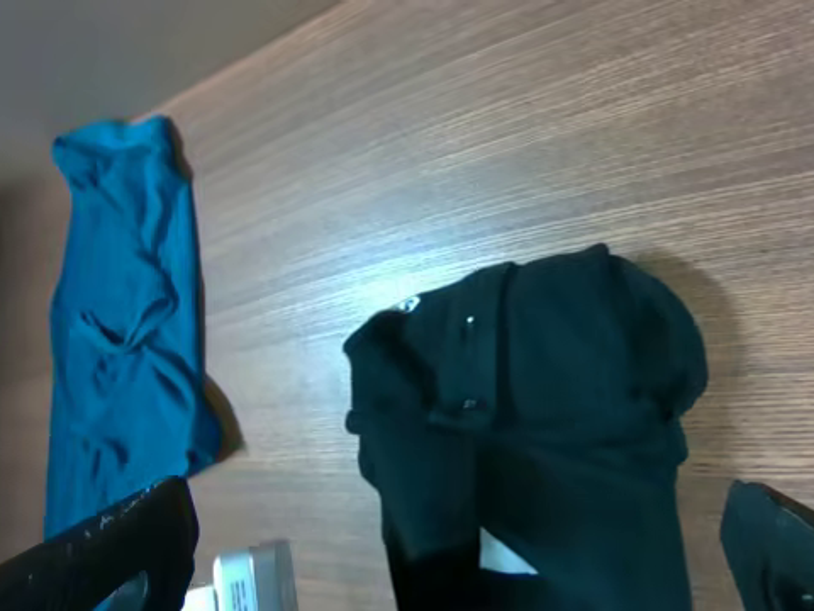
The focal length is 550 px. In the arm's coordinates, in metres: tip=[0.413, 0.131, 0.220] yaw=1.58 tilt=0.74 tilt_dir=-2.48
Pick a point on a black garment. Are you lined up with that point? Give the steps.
Black garment: pixel (528, 382)
Going straight down, the gripper lands at: (673, 424)
Offset right in the picture ≈ -0.065 m
Offset up in the picture ≈ 0.021 m
Picture right, in the arm's axes = (cos(yaw), sin(yaw)) = (cos(1.58), sin(1.58)) = (-0.009, 1.000)
Picture up, in the arm's axes = (-sin(yaw), cos(yaw)) = (-1.000, -0.009)
Move = offset right × picture right + offset up × picture up = -0.065 × (-0.009, 1.000) + 0.021 × (-1.000, -0.009) = (-0.020, -0.065) m
Target = tip + move = (0.413, 0.131) + (-0.020, -0.065) = (0.393, 0.066) m
Distance to move = √((-0.020)² + (-0.065)²) = 0.068 m
Lined up (within 0.02 m)? 0.068 ≥ 0.02, so no
